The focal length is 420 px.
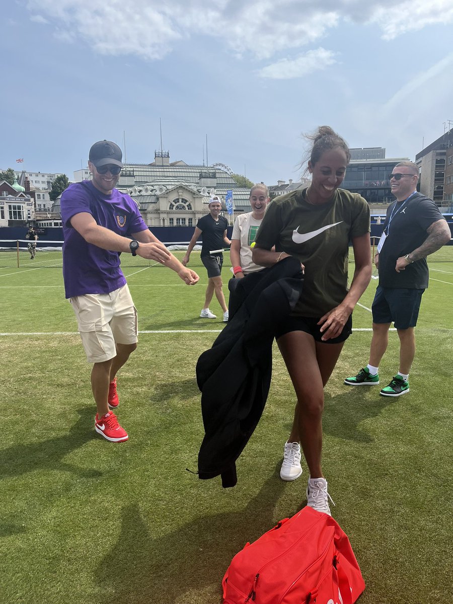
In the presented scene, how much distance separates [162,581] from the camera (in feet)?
6.91

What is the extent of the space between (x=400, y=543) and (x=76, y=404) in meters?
3.21

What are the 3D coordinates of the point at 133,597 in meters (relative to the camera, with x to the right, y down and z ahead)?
(-0.44, 1.41, 2.01)

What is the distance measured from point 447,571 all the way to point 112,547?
1.76 metres

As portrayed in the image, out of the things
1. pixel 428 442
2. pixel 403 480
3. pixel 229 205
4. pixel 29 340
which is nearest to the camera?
pixel 403 480

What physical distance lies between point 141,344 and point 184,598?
4682mm

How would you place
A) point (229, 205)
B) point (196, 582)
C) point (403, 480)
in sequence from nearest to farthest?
1. point (196, 582)
2. point (403, 480)
3. point (229, 205)

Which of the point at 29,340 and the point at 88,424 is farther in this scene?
the point at 29,340

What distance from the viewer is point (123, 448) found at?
342cm

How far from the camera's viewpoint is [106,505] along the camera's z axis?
8.86 ft

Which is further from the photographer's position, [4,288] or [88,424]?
[4,288]

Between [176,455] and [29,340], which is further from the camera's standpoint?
[29,340]

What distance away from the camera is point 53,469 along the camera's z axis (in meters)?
3.13

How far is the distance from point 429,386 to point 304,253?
2.92 meters

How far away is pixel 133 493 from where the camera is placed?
2.81 metres

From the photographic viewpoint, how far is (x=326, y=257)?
2.62 m

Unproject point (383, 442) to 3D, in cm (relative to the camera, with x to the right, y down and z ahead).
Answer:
(129, 115, 346)

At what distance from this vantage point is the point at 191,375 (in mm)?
5152

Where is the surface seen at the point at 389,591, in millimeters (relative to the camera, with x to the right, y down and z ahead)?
(787, 1397, 2039)

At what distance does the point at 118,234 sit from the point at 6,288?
11.2 metres

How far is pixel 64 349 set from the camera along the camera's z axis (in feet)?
20.4

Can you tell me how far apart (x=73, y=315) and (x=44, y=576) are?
6.74m

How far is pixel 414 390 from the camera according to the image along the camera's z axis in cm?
452
